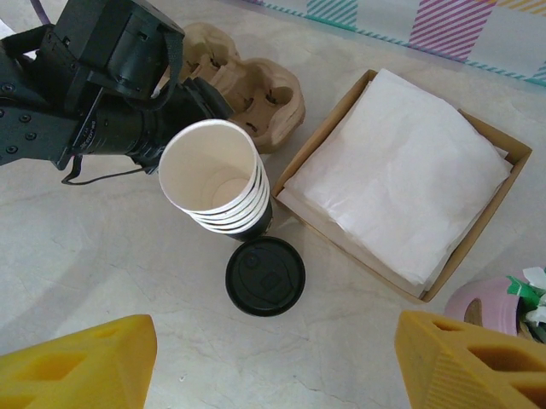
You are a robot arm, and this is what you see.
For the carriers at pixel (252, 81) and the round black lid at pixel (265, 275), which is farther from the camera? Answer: The carriers.
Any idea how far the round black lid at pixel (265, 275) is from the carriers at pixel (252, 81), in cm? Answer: 26.1 centimeters.
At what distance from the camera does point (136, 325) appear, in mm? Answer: 83 millimeters.
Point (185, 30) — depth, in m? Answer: 0.447 meters.
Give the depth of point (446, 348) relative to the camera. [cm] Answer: 6.8 centimeters.
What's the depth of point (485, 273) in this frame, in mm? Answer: 387 millimeters.
